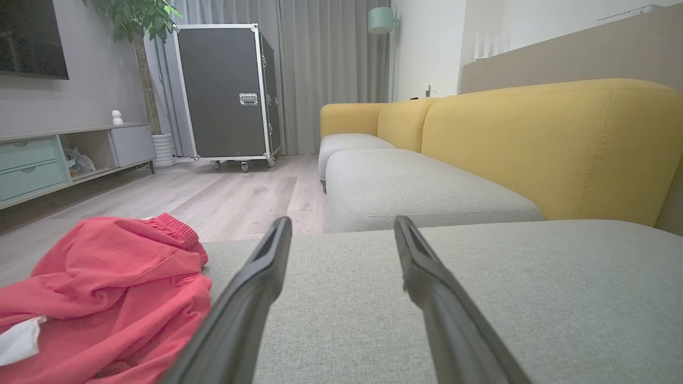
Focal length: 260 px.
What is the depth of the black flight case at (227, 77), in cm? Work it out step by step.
Real span ≈ 119.5 cm
Endpoints: (220, 24), (240, 161)
Apparent span = √((240 − 220)² + (161 − 24)²) = 138 px
Distance = focal length × real span / apparent span = 260 × 119.5 / 138 = 225.1 cm
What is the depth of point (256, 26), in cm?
222.7
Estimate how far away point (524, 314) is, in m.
0.263
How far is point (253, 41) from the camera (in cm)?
225.2
